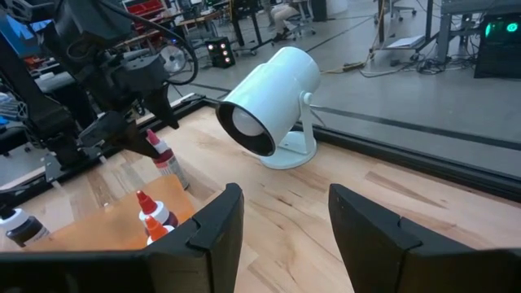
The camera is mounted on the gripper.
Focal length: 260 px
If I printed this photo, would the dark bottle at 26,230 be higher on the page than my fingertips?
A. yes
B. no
B
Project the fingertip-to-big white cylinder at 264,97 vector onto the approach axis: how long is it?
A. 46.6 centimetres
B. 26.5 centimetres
B
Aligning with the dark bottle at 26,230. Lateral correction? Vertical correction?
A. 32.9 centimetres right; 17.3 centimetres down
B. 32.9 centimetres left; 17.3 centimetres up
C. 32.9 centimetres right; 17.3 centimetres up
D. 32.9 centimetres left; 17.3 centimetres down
D
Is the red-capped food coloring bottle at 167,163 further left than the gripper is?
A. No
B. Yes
B
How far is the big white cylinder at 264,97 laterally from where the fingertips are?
0.6 centimetres left.
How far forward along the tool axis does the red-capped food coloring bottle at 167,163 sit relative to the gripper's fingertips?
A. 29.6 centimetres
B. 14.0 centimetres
A
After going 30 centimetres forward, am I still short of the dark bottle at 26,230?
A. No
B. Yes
A
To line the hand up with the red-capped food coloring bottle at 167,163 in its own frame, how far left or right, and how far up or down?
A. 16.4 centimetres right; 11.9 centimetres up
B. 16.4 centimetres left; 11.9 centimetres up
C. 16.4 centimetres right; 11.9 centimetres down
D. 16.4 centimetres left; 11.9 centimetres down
D
